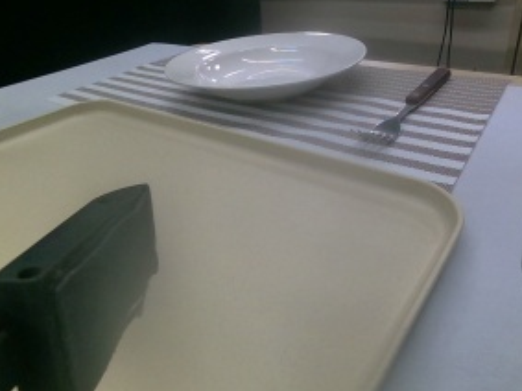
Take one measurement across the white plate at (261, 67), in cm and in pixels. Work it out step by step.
Real size ≈ 18.9 cm
Edge pixels: (169, 77), (361, 58)
Apparent size = √((361 − 169)² + (77 − 58)²) = 193 px
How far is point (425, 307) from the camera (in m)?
0.17
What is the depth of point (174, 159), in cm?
30.1
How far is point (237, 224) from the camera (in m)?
0.23
